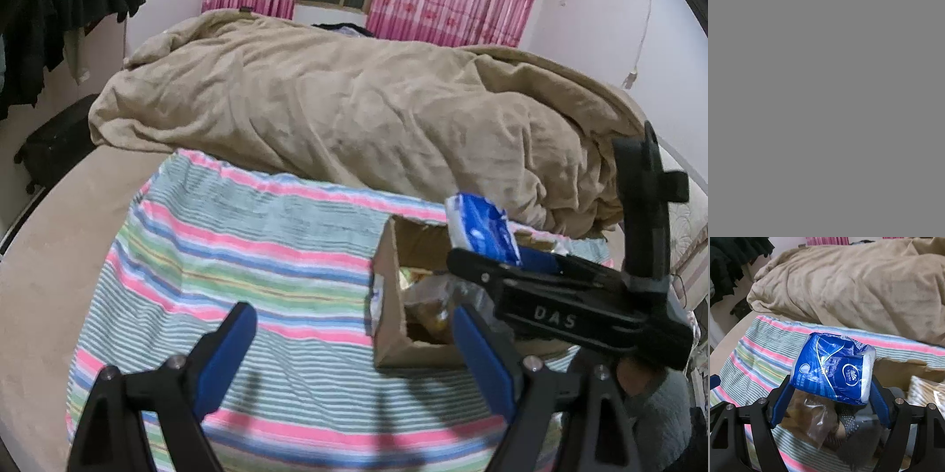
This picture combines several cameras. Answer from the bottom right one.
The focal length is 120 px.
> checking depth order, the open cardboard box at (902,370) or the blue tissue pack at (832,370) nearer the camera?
The blue tissue pack
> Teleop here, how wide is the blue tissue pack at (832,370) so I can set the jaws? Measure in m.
0.070 metres
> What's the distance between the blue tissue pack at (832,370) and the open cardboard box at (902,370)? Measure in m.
0.107 metres
